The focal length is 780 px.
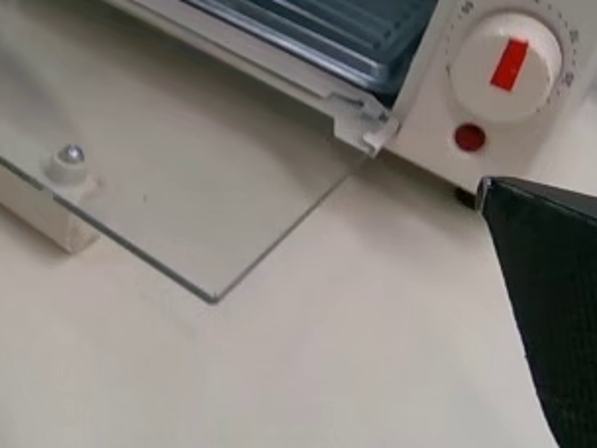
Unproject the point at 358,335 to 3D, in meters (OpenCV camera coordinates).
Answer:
(0.019, 0.036, 0.268)

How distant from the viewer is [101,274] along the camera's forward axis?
10.08 inches

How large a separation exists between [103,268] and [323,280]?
0.259 ft

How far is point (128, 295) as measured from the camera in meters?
0.252

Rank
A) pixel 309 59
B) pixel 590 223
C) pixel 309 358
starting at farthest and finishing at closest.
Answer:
1. pixel 309 59
2. pixel 309 358
3. pixel 590 223

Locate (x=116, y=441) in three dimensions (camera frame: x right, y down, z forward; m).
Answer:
(-0.049, 0.059, 0.212)

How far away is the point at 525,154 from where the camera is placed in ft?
1.038

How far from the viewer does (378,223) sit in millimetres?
321

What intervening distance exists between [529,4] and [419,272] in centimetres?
10.7

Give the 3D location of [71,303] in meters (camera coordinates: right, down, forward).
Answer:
(-0.072, 0.025, 0.243)

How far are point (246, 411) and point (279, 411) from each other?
0.033ft

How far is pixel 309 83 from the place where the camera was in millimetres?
333

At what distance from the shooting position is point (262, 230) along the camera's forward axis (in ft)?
0.978

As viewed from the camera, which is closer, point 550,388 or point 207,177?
point 550,388

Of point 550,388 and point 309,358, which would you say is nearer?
point 550,388

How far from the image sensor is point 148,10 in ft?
1.121

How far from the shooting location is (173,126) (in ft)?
1.098

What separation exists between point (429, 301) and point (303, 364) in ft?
0.206

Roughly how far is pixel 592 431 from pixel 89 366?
0.561ft

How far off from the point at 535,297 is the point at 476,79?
0.732 feet

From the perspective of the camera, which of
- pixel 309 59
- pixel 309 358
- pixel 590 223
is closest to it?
pixel 590 223

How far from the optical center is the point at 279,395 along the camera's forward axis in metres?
0.239

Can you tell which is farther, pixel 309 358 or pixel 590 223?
pixel 309 358
